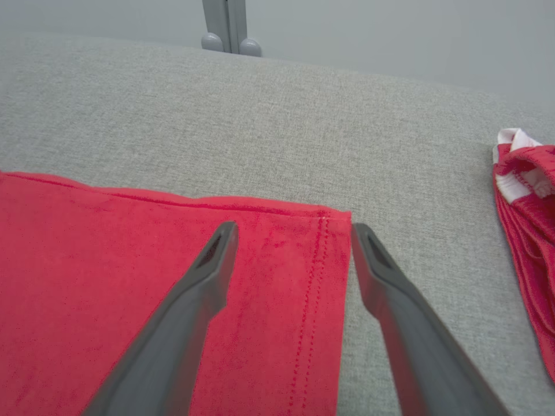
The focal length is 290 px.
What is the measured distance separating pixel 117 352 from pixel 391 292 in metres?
0.110

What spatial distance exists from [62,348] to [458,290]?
17.9 centimetres

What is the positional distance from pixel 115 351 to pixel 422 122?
9.17 inches

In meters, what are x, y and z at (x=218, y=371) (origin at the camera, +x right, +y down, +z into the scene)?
(-0.023, 0.065, 0.113)

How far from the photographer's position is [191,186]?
0.163 m

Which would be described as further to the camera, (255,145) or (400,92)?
(400,92)

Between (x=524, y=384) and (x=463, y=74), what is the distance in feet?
1.776

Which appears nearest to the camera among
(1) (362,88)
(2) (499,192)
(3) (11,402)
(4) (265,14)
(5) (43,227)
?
(3) (11,402)

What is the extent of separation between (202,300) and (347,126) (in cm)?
16.6

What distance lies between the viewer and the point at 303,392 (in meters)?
0.110

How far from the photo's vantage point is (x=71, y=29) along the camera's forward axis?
54.9 centimetres

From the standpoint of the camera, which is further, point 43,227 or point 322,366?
point 43,227

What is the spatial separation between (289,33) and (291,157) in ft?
1.372

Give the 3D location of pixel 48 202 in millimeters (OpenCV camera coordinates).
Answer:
(-121, -3, 150)

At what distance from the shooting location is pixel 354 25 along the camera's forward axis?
465 mm

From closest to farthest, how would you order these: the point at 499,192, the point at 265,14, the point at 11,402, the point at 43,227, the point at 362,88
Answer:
1. the point at 11,402
2. the point at 43,227
3. the point at 499,192
4. the point at 362,88
5. the point at 265,14

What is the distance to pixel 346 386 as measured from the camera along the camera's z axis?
114mm

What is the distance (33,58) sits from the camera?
241 millimetres

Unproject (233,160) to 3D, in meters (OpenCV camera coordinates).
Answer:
(-0.026, -0.029, 0.175)

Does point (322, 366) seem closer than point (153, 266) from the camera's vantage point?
Yes

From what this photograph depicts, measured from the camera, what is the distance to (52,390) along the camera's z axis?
0.108 m

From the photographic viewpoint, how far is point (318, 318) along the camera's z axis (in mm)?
124

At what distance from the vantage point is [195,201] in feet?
0.505
